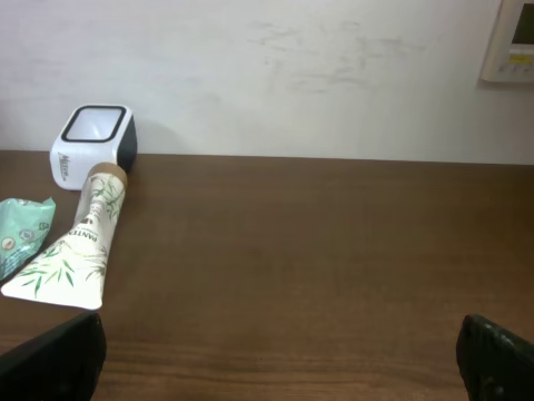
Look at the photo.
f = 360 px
Counting only the direction the gripper points, the white tube is ahead of the jaw tips by 179 millimeters.
I need to move sideways to line up with the white tube, and the move is 189 millimeters left.
